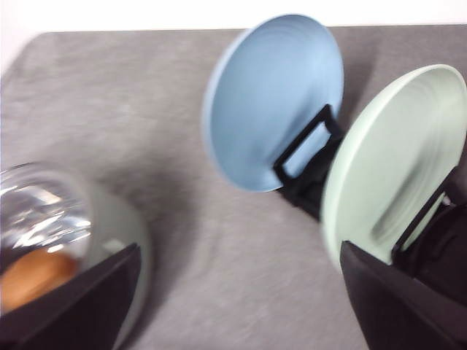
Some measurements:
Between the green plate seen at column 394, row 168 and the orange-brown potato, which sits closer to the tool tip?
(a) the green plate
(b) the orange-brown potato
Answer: a
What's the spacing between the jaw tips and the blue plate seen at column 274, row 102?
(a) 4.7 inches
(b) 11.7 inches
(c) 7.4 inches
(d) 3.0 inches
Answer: b
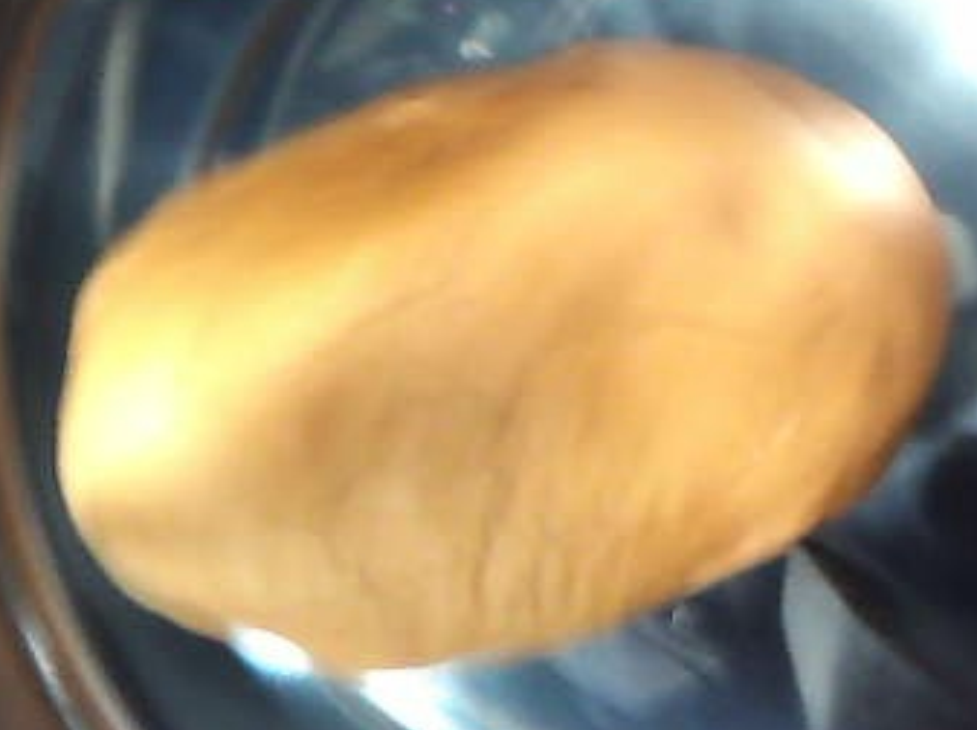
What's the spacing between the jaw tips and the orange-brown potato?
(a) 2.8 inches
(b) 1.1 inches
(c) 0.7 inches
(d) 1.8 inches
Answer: b
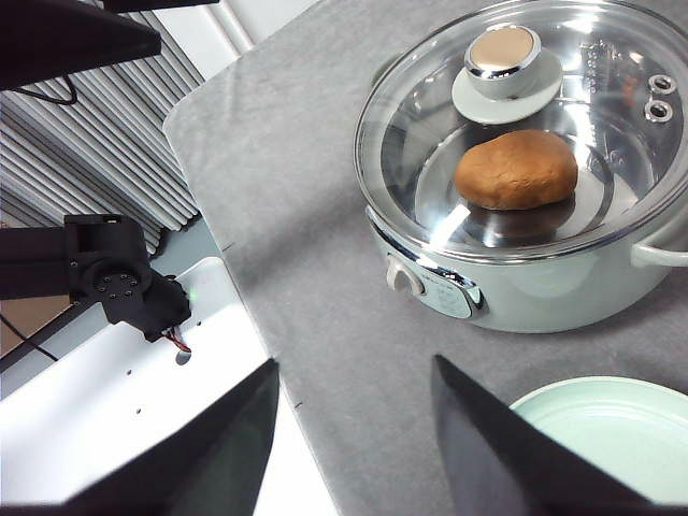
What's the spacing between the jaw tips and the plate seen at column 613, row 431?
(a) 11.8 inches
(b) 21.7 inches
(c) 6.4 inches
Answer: a
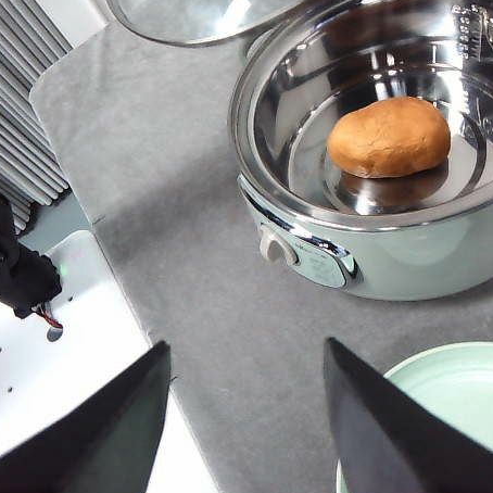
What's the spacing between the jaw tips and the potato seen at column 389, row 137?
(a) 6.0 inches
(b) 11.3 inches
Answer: b
